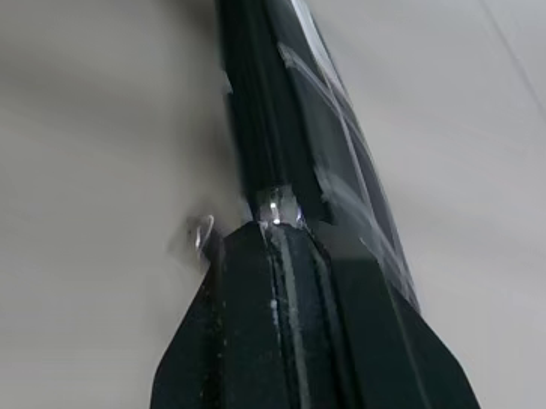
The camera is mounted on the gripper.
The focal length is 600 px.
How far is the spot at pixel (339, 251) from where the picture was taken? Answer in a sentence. In camera coordinates, the spot at pixel (339, 251) has a depth of 7.6 cm.
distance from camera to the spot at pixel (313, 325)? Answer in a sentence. The range from the camera to the spot at pixel (313, 325) is 6.7 cm.
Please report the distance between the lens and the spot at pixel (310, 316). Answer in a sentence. The spot at pixel (310, 316) has a depth from the camera of 6.8 cm.
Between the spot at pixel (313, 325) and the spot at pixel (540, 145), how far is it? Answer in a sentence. The 3D distance between the spot at pixel (540, 145) and the spot at pixel (313, 325) comes to 34.9 cm.
